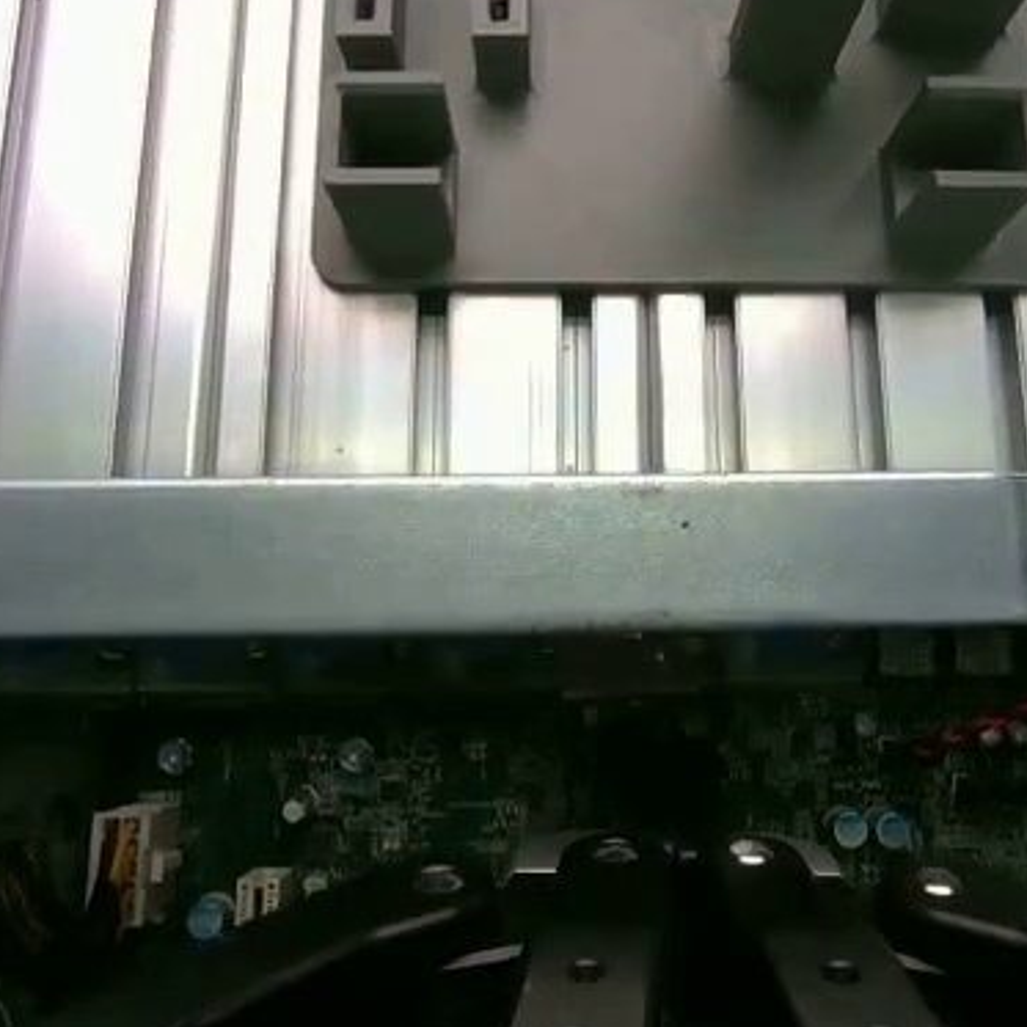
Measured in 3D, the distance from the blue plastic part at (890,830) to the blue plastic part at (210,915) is 153 millimetres.
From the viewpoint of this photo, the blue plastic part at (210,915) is 238 millimetres away.
